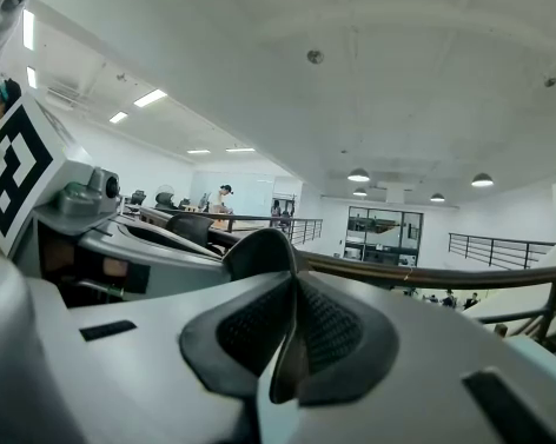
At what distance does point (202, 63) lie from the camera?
1.39 m

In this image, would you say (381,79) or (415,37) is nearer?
(415,37)

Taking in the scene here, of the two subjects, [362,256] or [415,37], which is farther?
[362,256]

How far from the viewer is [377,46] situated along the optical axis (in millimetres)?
1364

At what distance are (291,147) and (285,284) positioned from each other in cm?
382.4

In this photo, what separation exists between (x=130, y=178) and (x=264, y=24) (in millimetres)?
5657

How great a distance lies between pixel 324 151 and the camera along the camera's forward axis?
435.7 cm

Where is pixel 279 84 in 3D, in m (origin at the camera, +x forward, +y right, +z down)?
(2.343, -0.011, -2.214)

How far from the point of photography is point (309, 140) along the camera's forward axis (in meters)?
3.92

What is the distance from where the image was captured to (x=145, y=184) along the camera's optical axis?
506.1cm

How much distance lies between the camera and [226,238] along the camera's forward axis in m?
0.94

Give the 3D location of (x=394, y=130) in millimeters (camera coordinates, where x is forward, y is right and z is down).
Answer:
(2903, 2415, -1830)

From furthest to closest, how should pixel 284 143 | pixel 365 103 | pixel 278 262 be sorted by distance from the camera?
pixel 284 143, pixel 365 103, pixel 278 262

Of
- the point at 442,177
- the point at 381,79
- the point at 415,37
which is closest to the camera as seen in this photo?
the point at 415,37

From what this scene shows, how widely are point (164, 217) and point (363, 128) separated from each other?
3749 millimetres

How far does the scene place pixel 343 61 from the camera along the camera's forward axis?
5.721 feet

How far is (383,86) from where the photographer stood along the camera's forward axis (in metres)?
1.97

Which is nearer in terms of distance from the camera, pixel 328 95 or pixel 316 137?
pixel 328 95

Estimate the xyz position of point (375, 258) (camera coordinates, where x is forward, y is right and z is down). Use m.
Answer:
(5.971, 3.460, 1.431)

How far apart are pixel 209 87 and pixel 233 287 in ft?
7.61

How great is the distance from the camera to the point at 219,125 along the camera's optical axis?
6.932ft

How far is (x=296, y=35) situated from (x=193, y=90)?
148.7cm

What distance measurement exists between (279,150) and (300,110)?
0.91 meters
